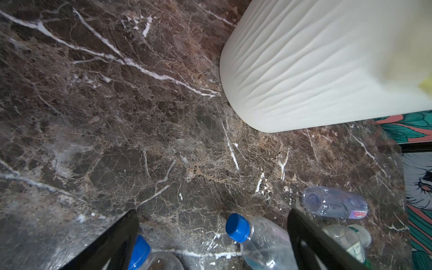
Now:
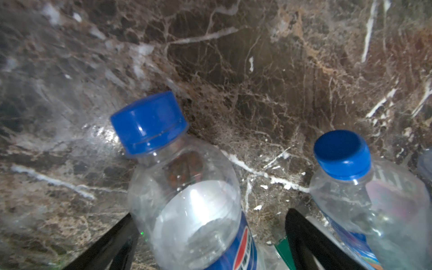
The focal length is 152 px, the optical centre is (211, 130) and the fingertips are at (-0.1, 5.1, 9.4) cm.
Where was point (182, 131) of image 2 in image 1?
[149, 253]
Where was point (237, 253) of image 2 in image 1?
out of view
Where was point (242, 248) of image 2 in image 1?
out of view
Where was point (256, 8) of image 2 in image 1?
[176, 173]
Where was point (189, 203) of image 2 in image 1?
out of view
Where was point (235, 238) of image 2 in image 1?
out of view
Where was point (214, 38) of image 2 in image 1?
[159, 193]
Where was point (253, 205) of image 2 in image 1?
out of view
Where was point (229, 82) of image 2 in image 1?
[171, 210]
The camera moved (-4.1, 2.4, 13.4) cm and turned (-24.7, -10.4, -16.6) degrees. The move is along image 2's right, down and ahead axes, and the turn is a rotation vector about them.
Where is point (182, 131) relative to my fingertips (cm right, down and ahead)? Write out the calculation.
Match in image 1: (149, 253)
Lens distortion: small, but non-square pixels can throw off triangulation
Depth by eye ≈ 7.6 cm
Right of the camera = (x − centre x) × depth ÷ focal length = (182 − 211) × 7.6 ÷ 152 = -1.4 cm
Down from the camera = (y − centre y) × depth ÷ focal length = (131 − 130) × 7.6 ÷ 152 = 0.0 cm
From the fingertips = (right, down, depth) − fingertips = (-1.4, 0.0, 7.6) − (-0.1, 5.1, 9.4) = (-1.3, -5.1, -1.8) cm
Would the fingertips close on that exact spot? no
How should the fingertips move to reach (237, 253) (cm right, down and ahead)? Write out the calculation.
Match in image 1: out of view, so can't triangulate
Depth by eye ≈ 7.9 cm
Right of the camera ≈ 1.4 cm
Down from the camera ≈ 6.0 cm
From the fingertips = (right, down, depth) − fingertips = (1.4, 6.0, 7.9) − (-0.1, 5.1, 9.4) = (1.5, 0.9, -1.5) cm
Would the fingertips close on that exact spot? yes
